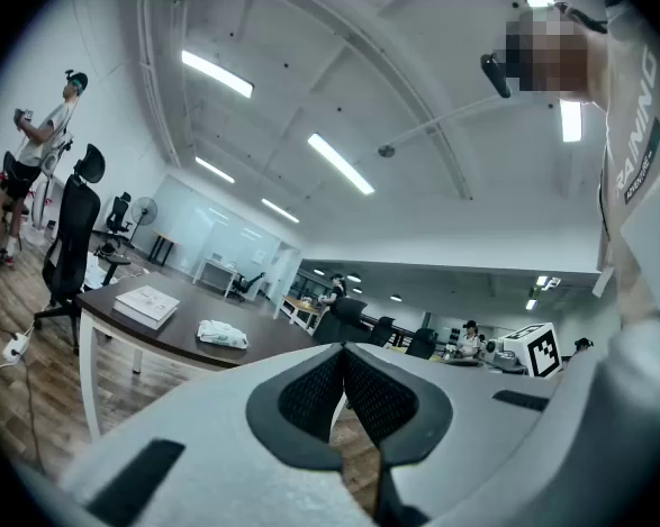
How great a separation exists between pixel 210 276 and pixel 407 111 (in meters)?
6.042

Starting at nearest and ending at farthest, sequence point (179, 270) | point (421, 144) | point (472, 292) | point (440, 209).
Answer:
point (421, 144) < point (440, 209) < point (179, 270) < point (472, 292)

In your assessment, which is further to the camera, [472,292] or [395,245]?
[472,292]

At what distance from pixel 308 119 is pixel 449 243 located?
3251mm

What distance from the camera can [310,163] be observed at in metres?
3.641

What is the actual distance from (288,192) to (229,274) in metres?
3.150

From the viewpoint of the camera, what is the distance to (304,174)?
414.3cm

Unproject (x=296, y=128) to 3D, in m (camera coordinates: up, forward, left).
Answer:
(2.656, 2.806, 0.688)

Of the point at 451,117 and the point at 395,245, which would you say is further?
the point at 395,245

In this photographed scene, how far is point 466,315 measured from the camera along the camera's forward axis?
4689mm

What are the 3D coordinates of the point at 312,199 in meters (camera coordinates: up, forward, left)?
(1.997, 5.098, 0.569)

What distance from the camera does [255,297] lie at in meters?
5.730

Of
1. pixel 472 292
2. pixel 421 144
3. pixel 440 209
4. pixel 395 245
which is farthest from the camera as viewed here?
pixel 472 292

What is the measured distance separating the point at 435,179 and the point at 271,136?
3.542 m

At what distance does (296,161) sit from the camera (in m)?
3.753

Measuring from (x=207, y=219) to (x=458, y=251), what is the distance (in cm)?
631.7

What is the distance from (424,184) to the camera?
274.8 centimetres

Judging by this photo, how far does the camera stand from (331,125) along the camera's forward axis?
2.447 metres

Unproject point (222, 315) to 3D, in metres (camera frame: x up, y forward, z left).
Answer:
(-0.293, 0.859, 0.610)

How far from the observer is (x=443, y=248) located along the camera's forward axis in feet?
8.012

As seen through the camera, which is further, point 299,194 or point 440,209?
point 299,194

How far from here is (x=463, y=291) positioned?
16.204 ft

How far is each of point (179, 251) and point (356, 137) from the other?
5.442m
